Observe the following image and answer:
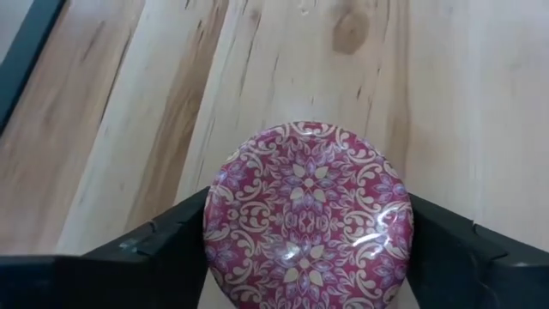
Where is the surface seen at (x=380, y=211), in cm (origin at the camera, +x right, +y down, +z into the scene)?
(3.0, 1.5, 7.9)

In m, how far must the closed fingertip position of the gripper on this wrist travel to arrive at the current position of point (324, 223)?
0.030

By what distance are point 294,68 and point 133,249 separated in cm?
10.5

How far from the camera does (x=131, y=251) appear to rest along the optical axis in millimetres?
61

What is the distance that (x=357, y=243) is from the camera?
77 mm

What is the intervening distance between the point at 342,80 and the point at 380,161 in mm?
63

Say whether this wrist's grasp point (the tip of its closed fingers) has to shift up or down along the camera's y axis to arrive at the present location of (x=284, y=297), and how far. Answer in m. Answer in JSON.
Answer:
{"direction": "down", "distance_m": 0.019}

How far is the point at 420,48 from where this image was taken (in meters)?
0.136

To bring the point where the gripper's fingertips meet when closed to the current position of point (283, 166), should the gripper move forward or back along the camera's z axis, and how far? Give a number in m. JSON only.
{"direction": "back", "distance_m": 0.027}

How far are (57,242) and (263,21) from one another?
13.7cm

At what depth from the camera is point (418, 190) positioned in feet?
0.392

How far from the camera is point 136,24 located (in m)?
0.141

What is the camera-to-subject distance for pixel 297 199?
0.267 feet

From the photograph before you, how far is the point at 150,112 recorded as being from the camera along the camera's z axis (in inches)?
5.08

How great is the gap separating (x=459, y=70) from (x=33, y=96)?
0.672ft

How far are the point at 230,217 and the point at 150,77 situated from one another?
0.091m

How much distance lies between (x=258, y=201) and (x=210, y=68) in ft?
0.269

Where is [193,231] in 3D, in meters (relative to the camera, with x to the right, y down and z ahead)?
(-0.024, 0.021, 0.080)

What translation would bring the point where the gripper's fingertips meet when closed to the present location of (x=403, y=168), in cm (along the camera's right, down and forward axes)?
(4.6, -1.4, 1.2)

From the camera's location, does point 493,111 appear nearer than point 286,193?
No

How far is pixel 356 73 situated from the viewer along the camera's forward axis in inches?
5.24

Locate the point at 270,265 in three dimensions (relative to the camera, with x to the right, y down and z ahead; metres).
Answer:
(-0.002, 0.030, 0.077)

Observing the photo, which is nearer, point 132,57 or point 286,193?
point 286,193

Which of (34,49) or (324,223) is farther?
(34,49)

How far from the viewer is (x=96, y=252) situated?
0.061 meters
